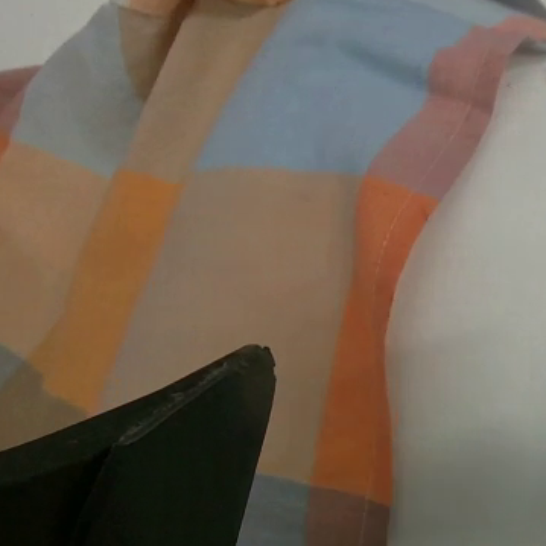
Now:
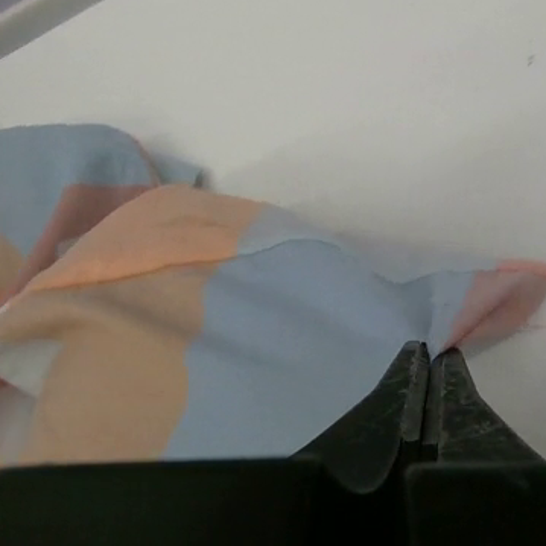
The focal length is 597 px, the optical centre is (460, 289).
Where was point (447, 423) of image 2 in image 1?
on the gripper
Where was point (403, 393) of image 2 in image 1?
on the gripper
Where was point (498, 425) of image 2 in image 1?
on the gripper
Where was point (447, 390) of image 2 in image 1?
on the gripper
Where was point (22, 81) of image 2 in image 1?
out of view
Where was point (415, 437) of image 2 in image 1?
on the gripper
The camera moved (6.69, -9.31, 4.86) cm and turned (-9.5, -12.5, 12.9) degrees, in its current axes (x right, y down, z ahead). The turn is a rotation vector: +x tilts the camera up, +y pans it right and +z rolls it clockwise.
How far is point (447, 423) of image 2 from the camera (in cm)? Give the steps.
Match in image 1: it moves with the camera, so can't triangulate
Depth ~ 9.3 cm
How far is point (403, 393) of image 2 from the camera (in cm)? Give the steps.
Match in image 1: it moves with the camera, so can't triangulate
Depth ~ 10.8 cm
